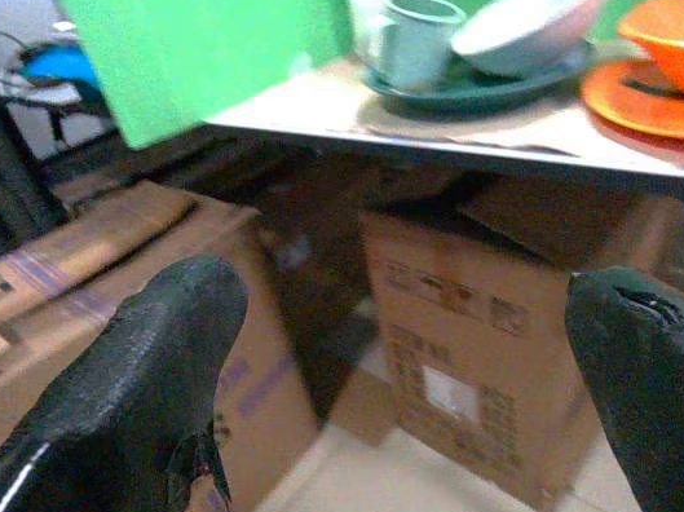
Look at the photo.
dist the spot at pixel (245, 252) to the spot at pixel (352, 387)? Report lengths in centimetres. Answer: Around 41.8 centimetres.
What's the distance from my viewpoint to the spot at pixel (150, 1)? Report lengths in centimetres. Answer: Around 52.9 centimetres.
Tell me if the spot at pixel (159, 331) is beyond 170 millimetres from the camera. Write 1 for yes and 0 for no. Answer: 0
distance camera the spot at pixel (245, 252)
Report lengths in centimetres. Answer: Around 71.5 centimetres.
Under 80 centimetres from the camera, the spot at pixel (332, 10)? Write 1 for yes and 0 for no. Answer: 1
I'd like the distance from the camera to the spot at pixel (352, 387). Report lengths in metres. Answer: Around 1.009 metres.
